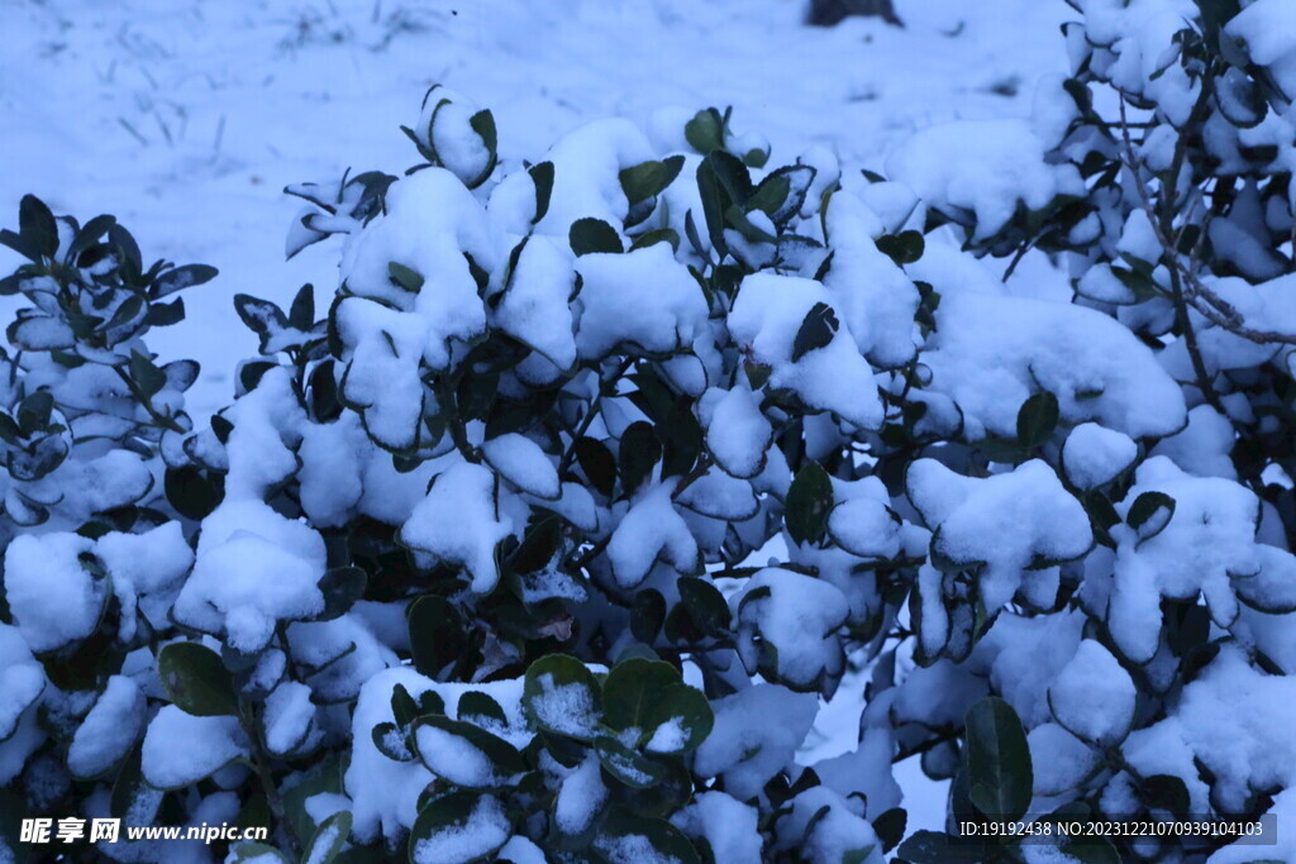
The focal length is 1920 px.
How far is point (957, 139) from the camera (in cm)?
110.5
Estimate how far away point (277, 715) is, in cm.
79.2
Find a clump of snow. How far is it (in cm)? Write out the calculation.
Location: (1047, 361)
Edge pixels: (930, 342), (1182, 396)
Apparent span = sqrt((1182 - 930)**2 + (396 - 342)**2) = 258 px
Actual span ~ 12.7 cm
Depth = focal length * actual span / apparent span = 1920 * 12.7 / 258 = 94.5 cm
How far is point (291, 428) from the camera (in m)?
0.887
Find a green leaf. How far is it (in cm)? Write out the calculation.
Location: (996, 759)
Edge pixels: (987, 697), (1008, 820)
Apparent span = sqrt((1008 - 987)**2 + (820 - 697)**2) = 125 px
Actual span ~ 5.1 cm
Depth = focal length * actual span / apparent span = 1920 * 5.1 / 125 = 78.3 cm
